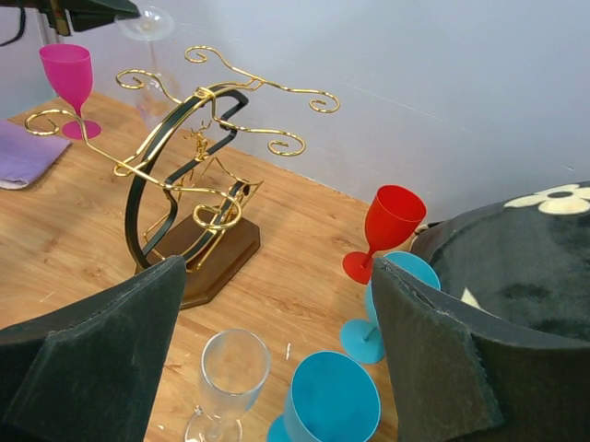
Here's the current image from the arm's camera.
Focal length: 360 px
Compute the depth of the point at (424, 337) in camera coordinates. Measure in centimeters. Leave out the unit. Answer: 9.2
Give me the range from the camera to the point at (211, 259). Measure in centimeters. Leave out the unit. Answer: 58.0
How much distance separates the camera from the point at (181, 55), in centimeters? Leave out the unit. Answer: 74.9
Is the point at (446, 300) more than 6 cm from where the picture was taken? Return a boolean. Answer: true
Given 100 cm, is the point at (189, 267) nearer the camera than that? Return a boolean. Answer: true
